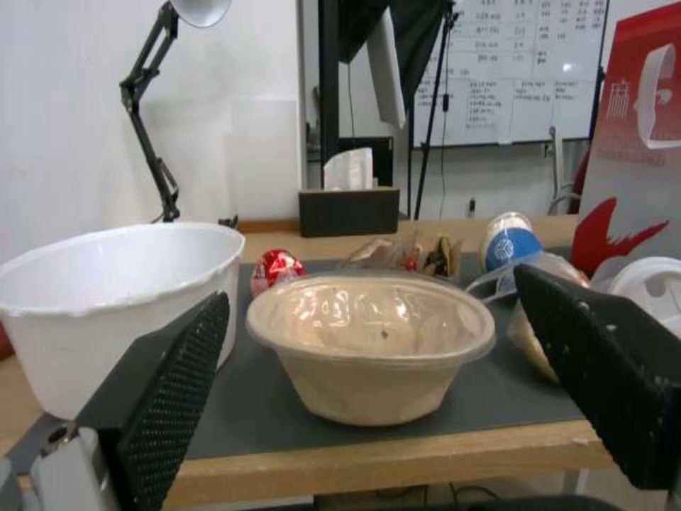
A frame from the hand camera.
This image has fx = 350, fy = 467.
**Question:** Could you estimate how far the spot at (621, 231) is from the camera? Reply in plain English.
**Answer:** The depth is 19.9 inches.

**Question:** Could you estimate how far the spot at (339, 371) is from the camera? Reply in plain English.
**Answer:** The depth is 9.7 inches.

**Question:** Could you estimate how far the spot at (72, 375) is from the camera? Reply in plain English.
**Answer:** The depth is 10.6 inches.

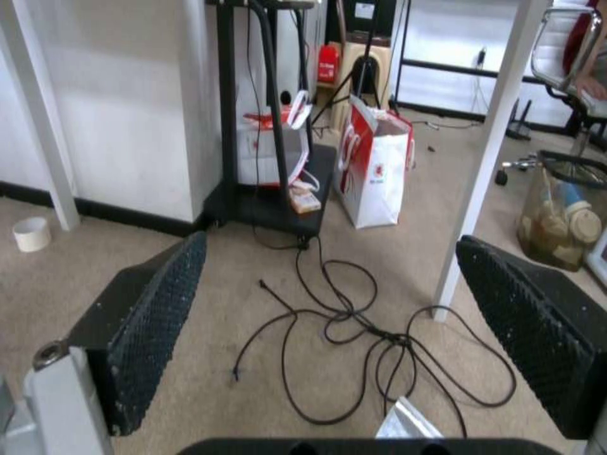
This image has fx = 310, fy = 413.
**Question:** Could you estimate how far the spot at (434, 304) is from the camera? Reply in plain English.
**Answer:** The depth is 34.9 inches.

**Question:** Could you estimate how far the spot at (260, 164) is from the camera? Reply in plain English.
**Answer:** The depth is 43.9 inches.

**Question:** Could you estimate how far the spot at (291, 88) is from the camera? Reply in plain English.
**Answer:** The depth is 75.8 inches.

